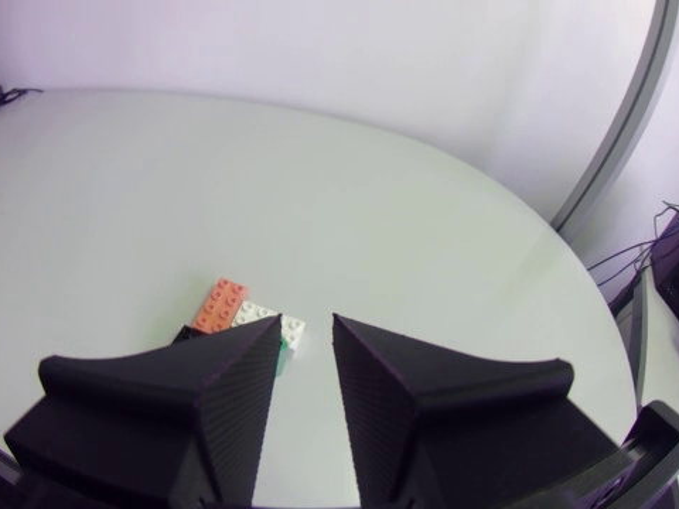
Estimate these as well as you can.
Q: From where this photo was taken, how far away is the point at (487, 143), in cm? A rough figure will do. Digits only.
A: 71
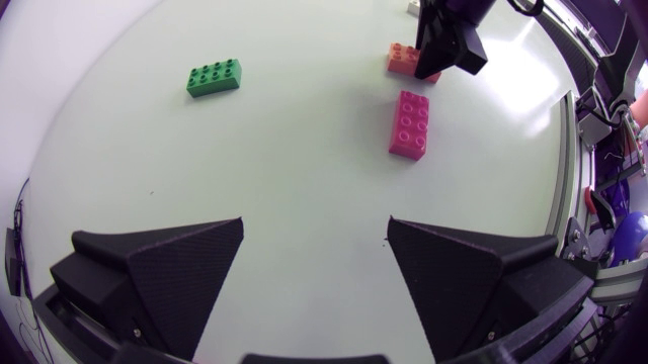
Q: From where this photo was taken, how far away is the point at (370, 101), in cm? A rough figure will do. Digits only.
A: 23
